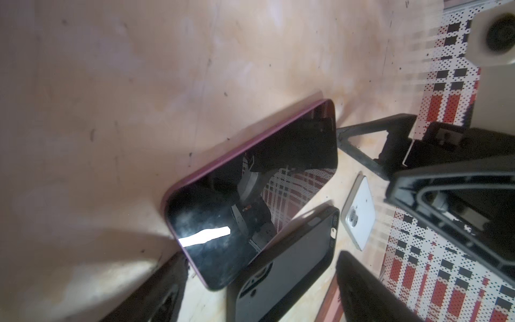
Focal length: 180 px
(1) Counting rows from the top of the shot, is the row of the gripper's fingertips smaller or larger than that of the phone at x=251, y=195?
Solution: larger
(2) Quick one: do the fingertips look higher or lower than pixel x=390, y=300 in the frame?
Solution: higher
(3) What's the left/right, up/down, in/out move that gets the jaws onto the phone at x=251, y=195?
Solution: left by 5 mm, up by 18 mm, forward by 30 mm
